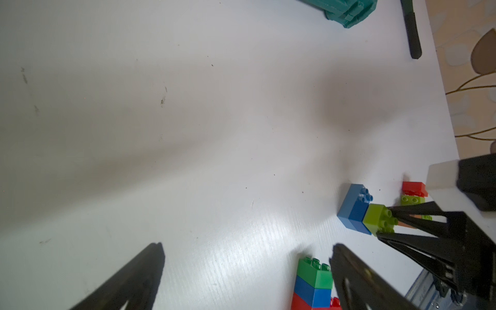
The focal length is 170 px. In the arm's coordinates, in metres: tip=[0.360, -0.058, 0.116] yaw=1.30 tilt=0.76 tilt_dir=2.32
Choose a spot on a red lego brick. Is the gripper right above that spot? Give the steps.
Red lego brick: pixel (414, 188)
Going straight down, the gripper lands at: (204, 218)
Gap right in the picture ≈ 0.420 m
Gap up in the picture ≈ 0.024 m
Picture right, in the arm's axes = (cos(yaw), sin(yaw)) = (cos(1.30), sin(1.30)) = (0.267, 0.964)
Picture up, in the arm's axes = (-sin(yaw), cos(yaw)) = (-0.964, 0.267)
Move = gap right × picture right + gap up × picture up = 0.420 × (0.267, 0.964) + 0.024 × (-0.964, 0.267) = (0.089, 0.411) m
Goal = tip + move = (0.360, -0.058) + (0.089, 0.411) = (0.449, 0.353) m
Length of the move = √(0.089² + 0.411²) = 0.421 m
Lined up (within 0.02 m)? 0.421 ≥ 0.02, so no
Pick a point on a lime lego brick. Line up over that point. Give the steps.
Lime lego brick: pixel (379, 221)
Going straight down, the gripper lands at: (204, 218)
Gap right in the picture ≈ 0.225 m
Gap up in the picture ≈ -0.013 m
Picture right, in the arm's axes = (cos(yaw), sin(yaw)) = (cos(1.30), sin(1.30)) = (0.267, 0.964)
Picture up, in the arm's axes = (-sin(yaw), cos(yaw)) = (-0.964, 0.267)
Move = gap right × picture right + gap up × picture up = 0.225 × (0.267, 0.964) + (-0.013) × (-0.964, 0.267) = (0.073, 0.213) m
Goal = tip + move = (0.360, -0.058) + (0.073, 0.213) = (0.433, 0.155) m
Length of the move = √(0.073² + 0.213²) = 0.225 m
Lined up before moving (within 0.02 m)? 0.225 ≥ 0.02, so no
